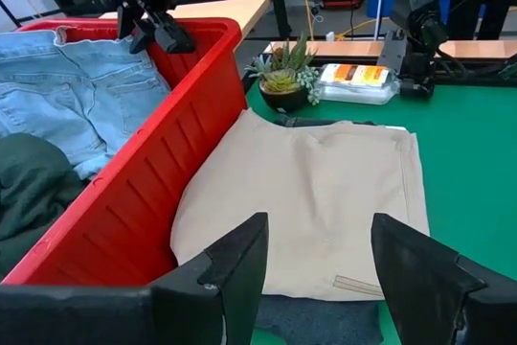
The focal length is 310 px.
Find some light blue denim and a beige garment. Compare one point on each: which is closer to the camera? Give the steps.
Light blue denim: at (74, 94), depth ≈ 61.2 cm
Beige garment: at (323, 175), depth ≈ 39.4 cm
Comparison: 39.4 < 61.2
Closer: beige garment
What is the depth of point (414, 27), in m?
0.531
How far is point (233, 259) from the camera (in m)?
0.071
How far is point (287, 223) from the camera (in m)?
0.354
